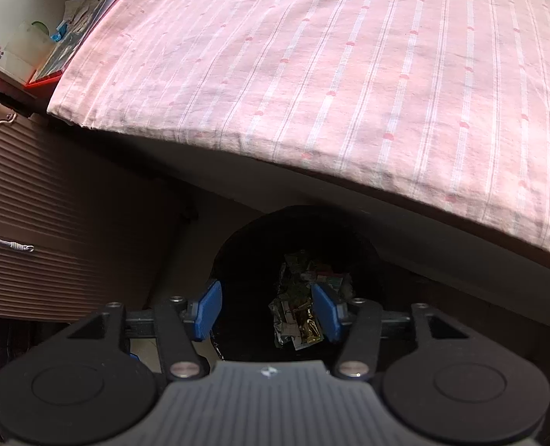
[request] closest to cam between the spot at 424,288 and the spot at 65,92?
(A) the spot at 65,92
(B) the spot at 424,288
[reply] A
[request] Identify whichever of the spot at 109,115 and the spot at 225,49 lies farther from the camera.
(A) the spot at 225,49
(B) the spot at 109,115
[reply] B
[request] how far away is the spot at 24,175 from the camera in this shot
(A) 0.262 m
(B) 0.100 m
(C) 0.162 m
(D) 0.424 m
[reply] D
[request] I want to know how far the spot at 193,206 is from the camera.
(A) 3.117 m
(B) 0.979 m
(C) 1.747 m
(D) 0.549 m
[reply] B
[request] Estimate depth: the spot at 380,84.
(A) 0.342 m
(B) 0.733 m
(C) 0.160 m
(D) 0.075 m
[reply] C
